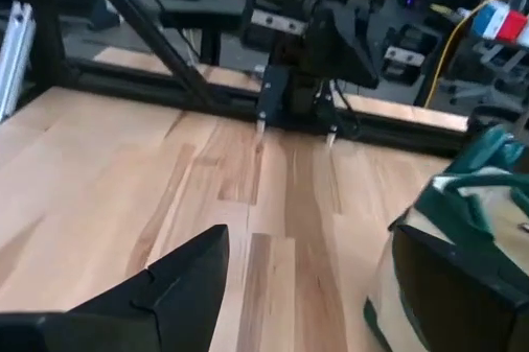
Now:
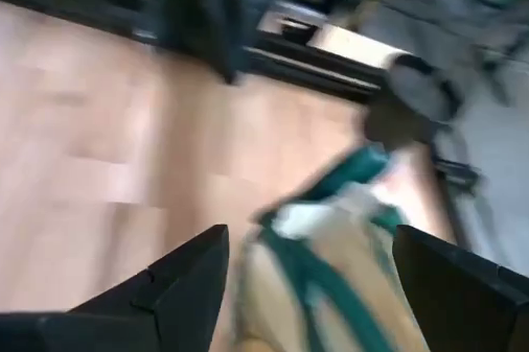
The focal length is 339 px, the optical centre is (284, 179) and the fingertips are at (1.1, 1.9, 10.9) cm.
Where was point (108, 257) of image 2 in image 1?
[251, 277]
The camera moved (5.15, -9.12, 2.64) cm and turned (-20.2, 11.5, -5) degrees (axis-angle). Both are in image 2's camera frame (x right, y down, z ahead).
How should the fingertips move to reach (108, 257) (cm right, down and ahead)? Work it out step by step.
In image 1: (251, 277)
Lens distortion: small
With the camera's turn undone = (251, 277) rotated by (20.2, -11.5, 5) degrees = (179, 150)
Disparity in y = 150 - 257 = -107 px
Pixels from centre = 150 - 179 = -29 px
Depth = (focal length × move down - pixels from centre × move ahead) / disparity = (339 × (-9.12) - (-29) × 2.64) / (-107) = (-3091.68 - (-76.56)) / (-107) = -3015.12 / (-107) = 28.2 cm
Right of the camera ≈ -14.9 cm
Down from the camera ≈ 6.6 cm
From the fingertips = (right, down, depth) - fingertips = (-14.9, 6.6, 28.2) - (1.1, 1.9, 10.9) = (-16.0, 4.7, 17.3) cm
Between the fingers? no
